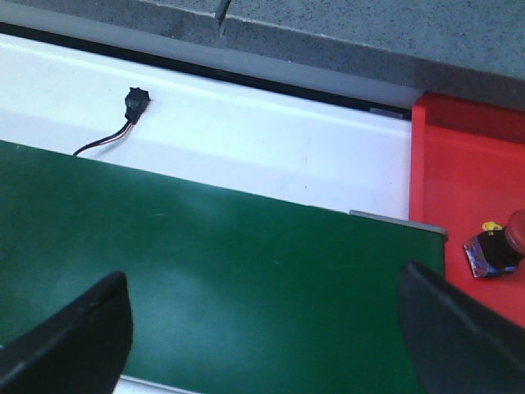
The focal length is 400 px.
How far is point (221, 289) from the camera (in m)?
0.284
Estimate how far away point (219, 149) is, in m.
0.423
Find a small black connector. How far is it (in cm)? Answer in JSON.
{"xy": [137, 98], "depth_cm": 43.5}
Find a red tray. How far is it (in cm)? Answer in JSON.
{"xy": [467, 176], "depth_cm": 42.4}
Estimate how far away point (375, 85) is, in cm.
43.4
